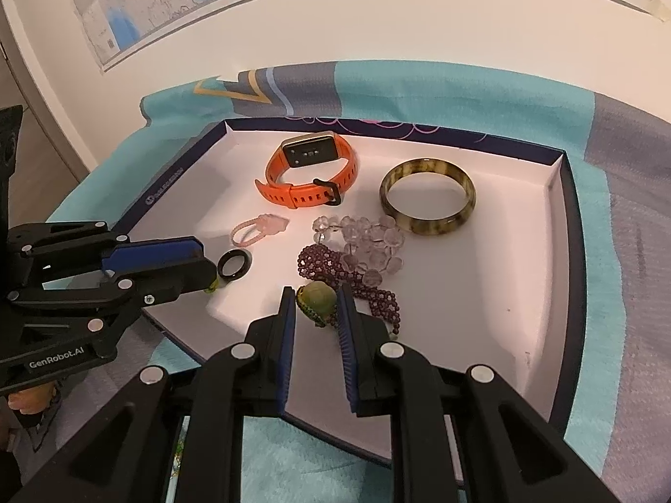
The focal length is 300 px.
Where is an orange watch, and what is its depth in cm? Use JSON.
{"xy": [319, 148], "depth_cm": 22.3}
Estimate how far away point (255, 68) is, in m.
0.341
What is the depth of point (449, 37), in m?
0.207
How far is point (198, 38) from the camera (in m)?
0.342
